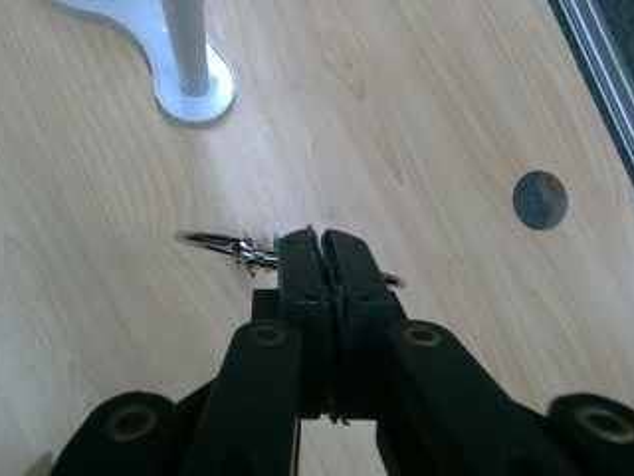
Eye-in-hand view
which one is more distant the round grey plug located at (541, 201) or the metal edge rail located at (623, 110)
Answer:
metal edge rail
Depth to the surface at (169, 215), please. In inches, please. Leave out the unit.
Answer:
11.9
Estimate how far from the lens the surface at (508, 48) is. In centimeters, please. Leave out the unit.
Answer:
36.9
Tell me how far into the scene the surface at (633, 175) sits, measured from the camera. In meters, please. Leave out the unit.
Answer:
1.143
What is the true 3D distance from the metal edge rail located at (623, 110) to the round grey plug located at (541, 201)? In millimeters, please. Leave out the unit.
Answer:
982
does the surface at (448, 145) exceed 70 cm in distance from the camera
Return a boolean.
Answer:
False
